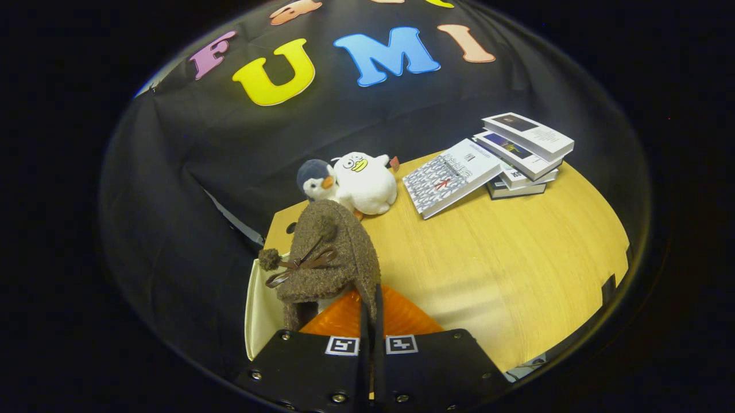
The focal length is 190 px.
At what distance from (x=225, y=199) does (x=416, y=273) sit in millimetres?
962

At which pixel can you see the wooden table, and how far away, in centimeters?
[505,269], 29.4 centimeters

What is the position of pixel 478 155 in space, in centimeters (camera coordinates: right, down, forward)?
(27.2, -17.3, 40.8)

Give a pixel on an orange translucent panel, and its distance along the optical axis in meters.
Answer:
[396,318], 0.097 meters

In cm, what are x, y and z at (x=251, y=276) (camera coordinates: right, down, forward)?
(-23.8, 14.1, 29.6)

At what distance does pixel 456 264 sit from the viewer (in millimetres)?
349

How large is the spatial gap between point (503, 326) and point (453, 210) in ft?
1.087

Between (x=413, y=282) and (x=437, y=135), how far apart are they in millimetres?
659

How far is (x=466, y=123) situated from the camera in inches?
25.35

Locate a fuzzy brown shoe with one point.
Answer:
(331,258)

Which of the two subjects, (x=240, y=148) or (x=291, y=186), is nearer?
(x=240, y=148)

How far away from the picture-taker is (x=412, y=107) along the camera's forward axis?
23.54 inches

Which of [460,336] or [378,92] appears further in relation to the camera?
[378,92]

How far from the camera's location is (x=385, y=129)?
66.1cm

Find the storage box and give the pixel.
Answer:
(262,304)

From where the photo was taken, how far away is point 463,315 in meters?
0.276

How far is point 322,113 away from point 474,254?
27.32 inches

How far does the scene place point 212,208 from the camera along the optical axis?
684mm

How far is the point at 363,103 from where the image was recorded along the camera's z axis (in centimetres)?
57.6

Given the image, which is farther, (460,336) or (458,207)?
(458,207)

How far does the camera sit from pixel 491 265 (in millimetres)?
314
